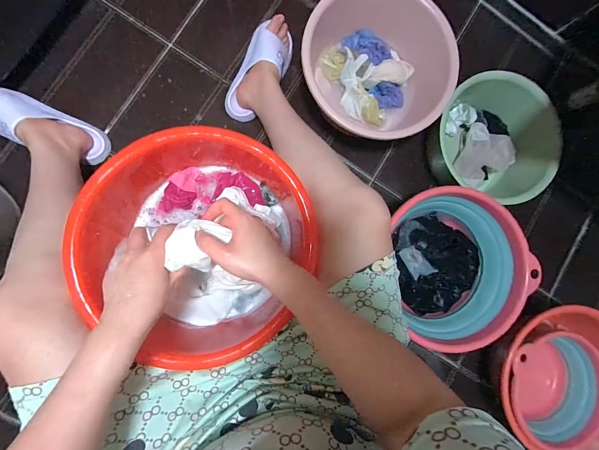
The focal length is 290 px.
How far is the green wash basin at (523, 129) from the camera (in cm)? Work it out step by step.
Opposite edges: (428, 139), (562, 139)
Real size: about 33.5 cm
Size in pixels = 562 - 428 = 134 px
Distance = focal length * real size / size in pixels = 290 * 33.5 / 134 = 72.5 cm
